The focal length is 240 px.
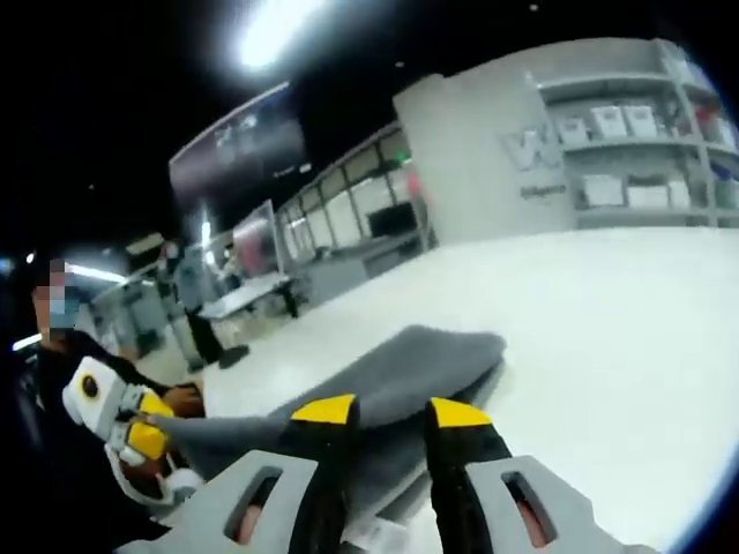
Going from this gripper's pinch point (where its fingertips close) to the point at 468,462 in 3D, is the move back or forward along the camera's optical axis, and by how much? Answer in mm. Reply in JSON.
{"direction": "back", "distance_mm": 69}

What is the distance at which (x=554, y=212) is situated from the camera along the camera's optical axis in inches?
81.93

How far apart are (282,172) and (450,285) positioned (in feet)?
1.98

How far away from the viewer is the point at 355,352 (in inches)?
16.33

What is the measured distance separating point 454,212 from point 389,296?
246.5 centimetres

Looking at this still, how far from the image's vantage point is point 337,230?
4936 mm

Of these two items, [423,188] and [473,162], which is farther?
[423,188]

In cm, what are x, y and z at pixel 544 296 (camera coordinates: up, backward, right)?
(-1.8, -38.9, 29.8)

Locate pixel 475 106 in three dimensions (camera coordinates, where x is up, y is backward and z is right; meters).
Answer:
(2.062, -2.111, 1.029)

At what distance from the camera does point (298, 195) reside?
5222mm

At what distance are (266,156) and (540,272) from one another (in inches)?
33.61

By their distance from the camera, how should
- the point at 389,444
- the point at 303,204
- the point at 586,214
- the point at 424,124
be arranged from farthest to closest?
the point at 303,204 → the point at 424,124 → the point at 586,214 → the point at 389,444

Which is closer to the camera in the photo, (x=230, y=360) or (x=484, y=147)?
(x=230, y=360)

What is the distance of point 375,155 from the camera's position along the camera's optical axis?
3762 mm

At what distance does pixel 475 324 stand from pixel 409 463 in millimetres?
274

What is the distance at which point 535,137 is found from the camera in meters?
1.88

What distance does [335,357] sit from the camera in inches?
16.46

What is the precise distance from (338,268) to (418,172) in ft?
5.17

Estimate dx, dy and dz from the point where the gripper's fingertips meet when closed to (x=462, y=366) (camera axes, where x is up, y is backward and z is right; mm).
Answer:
(-26, -103, 67)

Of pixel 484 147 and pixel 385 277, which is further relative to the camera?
pixel 484 147

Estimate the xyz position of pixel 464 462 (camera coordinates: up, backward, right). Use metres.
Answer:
(-0.055, -0.059, 0.025)

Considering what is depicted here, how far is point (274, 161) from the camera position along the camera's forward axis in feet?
2.10

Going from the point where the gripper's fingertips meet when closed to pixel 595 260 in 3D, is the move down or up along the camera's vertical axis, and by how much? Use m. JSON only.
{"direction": "up", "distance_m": 0.121}

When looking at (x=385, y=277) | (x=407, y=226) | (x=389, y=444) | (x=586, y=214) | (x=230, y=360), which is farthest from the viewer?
(x=407, y=226)

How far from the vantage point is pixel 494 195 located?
244.9 centimetres

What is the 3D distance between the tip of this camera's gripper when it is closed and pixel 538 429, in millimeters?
144

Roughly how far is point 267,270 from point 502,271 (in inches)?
28.08
